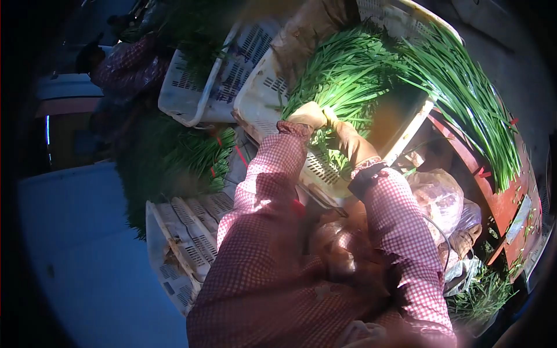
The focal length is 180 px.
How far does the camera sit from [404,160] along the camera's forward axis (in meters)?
0.51

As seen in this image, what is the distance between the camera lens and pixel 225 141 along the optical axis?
3.031ft

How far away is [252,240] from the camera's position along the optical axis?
9.19 inches

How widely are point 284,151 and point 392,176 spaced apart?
0.666ft

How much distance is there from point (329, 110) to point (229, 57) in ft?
1.62

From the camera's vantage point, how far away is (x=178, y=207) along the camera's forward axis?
2.250 feet

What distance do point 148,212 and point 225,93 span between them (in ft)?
2.06

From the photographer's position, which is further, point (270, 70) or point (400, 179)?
point (270, 70)

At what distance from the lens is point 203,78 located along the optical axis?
545mm

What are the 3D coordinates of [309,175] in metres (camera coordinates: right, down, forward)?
(0.052, 0.004, 0.464)

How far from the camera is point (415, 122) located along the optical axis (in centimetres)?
32.8

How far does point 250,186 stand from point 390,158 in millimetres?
306

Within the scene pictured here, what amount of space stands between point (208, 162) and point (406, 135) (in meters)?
0.85

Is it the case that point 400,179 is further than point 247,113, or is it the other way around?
point 247,113

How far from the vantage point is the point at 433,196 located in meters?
0.30

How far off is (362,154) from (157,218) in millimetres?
734

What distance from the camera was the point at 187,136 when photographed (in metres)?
0.81

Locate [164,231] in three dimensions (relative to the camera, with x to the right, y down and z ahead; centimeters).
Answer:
(-46.6, 21.4, 52.0)

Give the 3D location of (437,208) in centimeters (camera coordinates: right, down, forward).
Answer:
(31.5, 7.3, 27.7)

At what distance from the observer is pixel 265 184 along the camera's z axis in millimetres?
314
